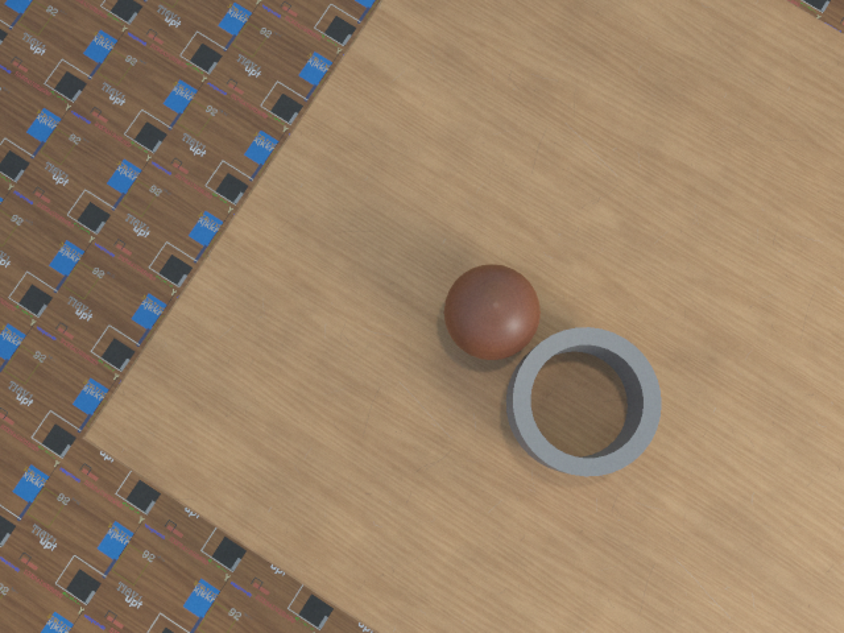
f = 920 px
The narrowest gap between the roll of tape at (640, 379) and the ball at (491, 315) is 0.005 metres.
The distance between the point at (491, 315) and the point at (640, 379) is 0.111 metres.
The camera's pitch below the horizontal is 82 deg.
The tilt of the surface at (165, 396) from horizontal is 0 deg.
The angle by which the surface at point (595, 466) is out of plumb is 90 deg.
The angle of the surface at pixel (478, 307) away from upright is 69 deg.
